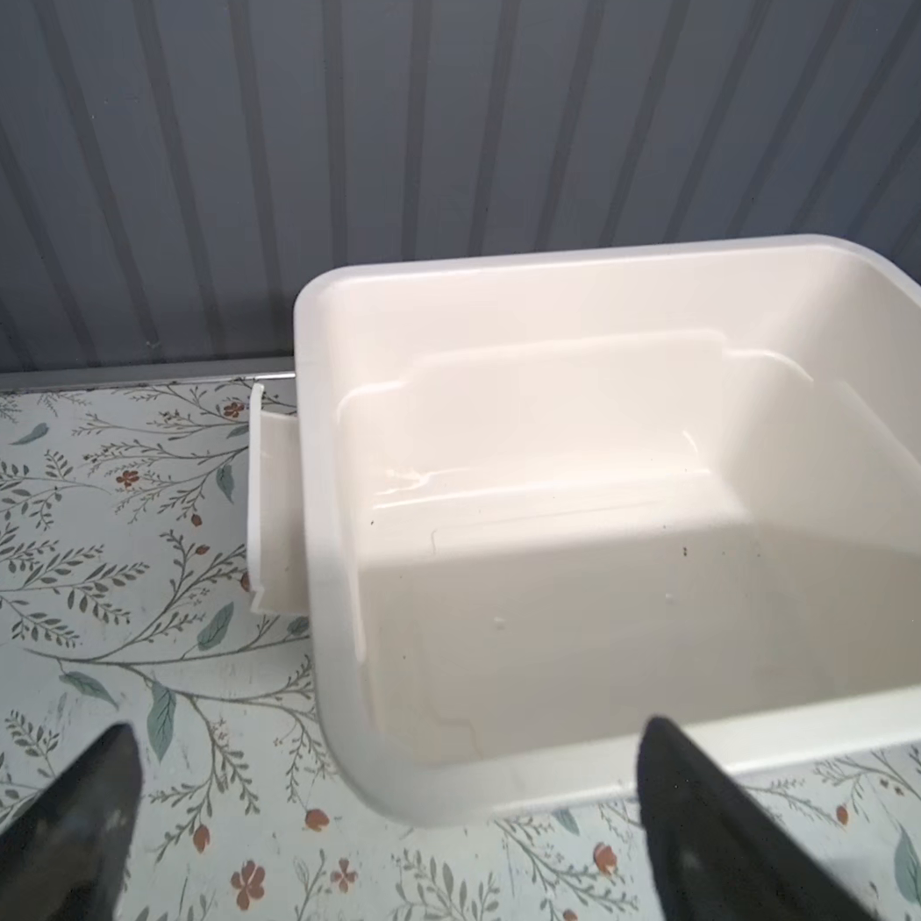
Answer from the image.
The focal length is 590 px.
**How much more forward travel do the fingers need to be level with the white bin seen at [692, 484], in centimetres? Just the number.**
30

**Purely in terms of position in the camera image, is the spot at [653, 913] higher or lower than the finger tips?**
lower

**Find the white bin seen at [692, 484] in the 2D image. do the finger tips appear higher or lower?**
lower

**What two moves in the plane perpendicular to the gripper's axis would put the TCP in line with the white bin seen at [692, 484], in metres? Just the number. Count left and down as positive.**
[-0.23, 0.15]

